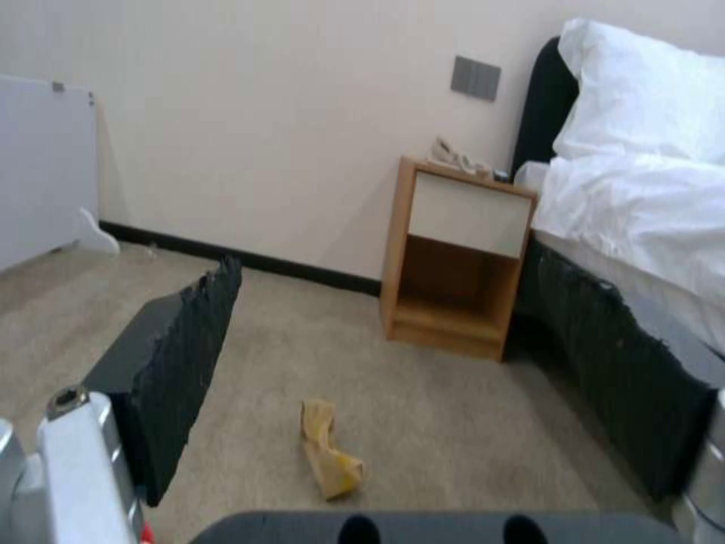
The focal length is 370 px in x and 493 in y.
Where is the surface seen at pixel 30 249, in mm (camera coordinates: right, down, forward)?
(-1001, -50, 1097)

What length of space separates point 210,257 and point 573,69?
140.3 centimetres

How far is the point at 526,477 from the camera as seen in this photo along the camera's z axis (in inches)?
31.75

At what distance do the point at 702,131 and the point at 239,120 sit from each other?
1.486 metres

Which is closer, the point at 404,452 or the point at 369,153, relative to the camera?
the point at 404,452

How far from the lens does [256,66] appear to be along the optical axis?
50.92 inches

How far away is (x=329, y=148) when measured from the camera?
1.364 m

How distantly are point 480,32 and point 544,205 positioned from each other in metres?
0.547

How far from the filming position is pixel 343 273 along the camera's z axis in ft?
4.833

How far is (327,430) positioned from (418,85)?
3.259 ft

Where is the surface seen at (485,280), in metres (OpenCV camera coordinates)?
(0.447, 0.024, 1.352)

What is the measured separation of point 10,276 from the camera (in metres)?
1.039

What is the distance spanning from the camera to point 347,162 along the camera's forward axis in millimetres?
1379

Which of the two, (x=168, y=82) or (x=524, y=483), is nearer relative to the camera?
(x=524, y=483)

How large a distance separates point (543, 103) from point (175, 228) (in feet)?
4.566

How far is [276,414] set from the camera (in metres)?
0.811

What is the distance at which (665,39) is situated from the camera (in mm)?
1335

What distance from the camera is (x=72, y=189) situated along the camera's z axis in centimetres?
123.5

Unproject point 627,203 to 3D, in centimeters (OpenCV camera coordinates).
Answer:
(56.2, -10.9, 78.4)

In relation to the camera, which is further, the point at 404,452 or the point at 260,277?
the point at 260,277

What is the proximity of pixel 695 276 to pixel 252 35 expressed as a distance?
1.304 m
